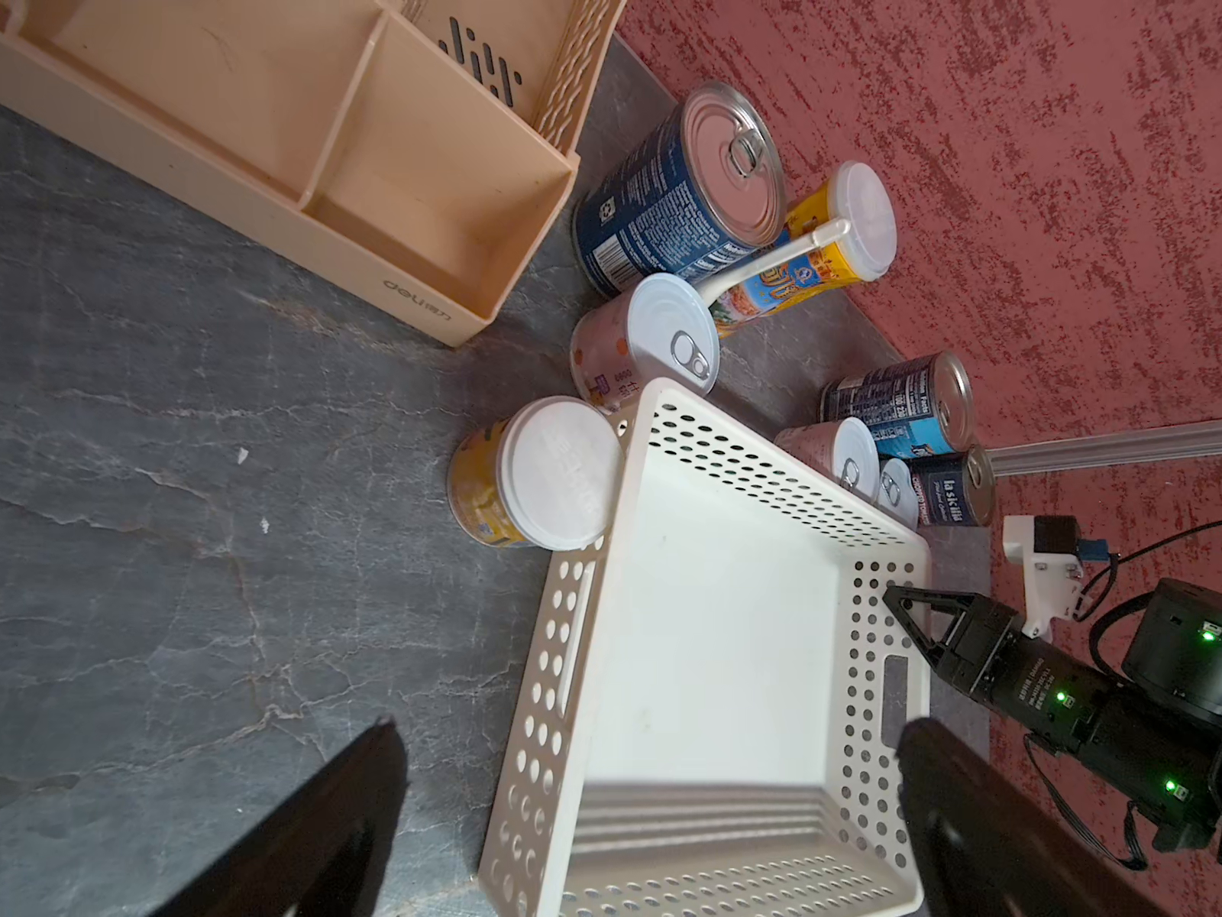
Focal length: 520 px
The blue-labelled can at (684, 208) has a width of 8 cm.
